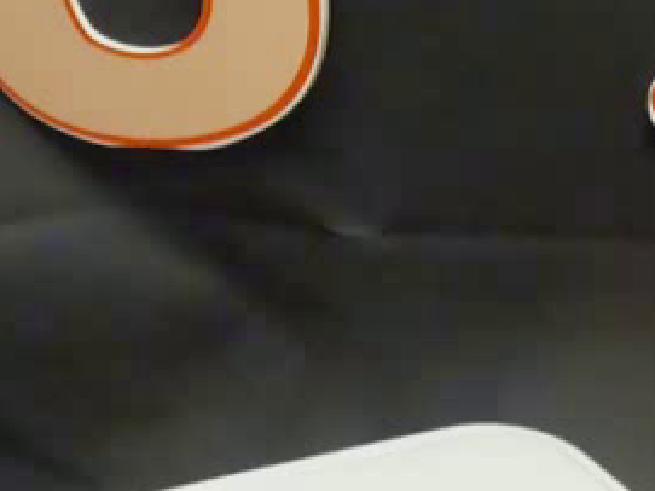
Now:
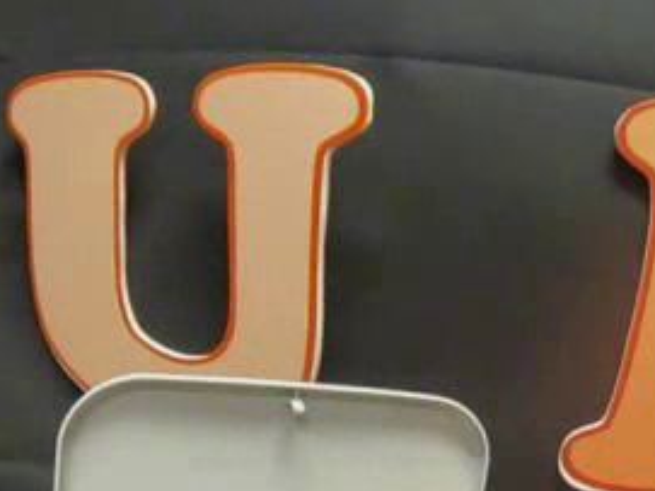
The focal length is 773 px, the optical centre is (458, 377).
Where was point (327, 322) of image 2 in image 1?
out of view
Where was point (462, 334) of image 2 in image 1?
out of view
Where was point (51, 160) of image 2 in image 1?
out of view
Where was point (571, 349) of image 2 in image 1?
out of view
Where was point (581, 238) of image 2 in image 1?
out of view
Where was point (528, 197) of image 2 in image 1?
out of view
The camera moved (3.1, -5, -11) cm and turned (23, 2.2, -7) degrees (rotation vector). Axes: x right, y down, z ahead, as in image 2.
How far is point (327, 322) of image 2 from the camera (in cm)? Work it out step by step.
Match in image 1: out of view, so can't triangulate
Estimated depth: about 57.0 cm
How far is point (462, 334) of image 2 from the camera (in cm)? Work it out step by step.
Match in image 1: out of view, so can't triangulate
Estimated depth: about 56.5 cm
